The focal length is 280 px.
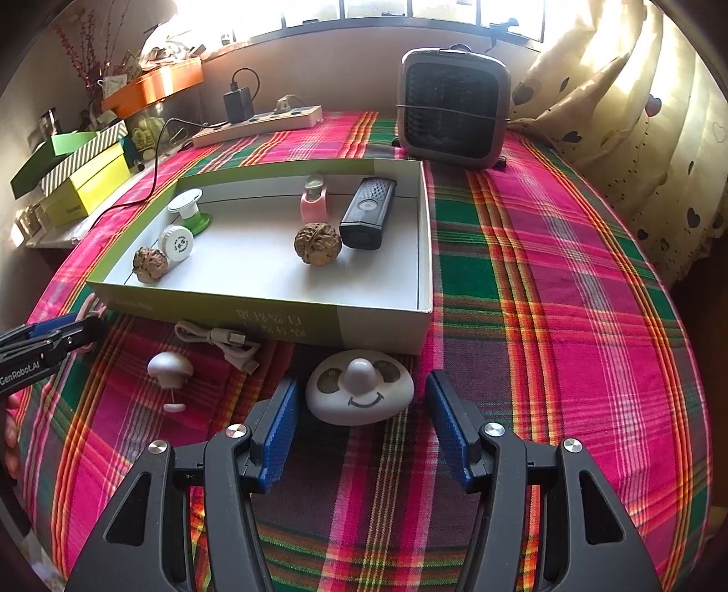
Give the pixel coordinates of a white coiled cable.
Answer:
(219, 342)

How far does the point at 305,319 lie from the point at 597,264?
0.231 metres

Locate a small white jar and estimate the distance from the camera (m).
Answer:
(175, 242), 0.174 m

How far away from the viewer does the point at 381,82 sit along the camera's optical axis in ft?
1.448

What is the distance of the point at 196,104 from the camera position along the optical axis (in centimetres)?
48.0

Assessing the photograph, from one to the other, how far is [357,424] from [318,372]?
27 millimetres

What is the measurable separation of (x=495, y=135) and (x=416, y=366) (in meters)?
0.240

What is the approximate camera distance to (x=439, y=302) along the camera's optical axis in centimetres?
15.4

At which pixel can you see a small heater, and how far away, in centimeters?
(453, 109), 21.6 centimeters

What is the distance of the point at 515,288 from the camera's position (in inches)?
6.20

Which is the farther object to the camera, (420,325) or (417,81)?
(417,81)

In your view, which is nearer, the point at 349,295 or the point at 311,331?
the point at 311,331

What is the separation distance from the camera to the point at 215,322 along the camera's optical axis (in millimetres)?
133

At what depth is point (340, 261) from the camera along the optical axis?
17.4cm

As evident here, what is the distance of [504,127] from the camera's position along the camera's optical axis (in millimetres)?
212

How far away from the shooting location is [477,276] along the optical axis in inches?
6.50

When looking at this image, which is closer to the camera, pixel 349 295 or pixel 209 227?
pixel 349 295

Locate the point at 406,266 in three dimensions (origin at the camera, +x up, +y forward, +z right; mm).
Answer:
(24, 169, 28)

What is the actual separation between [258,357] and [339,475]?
0.072 m

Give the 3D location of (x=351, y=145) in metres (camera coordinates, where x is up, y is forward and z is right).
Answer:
(0.202, 0.313, -0.014)
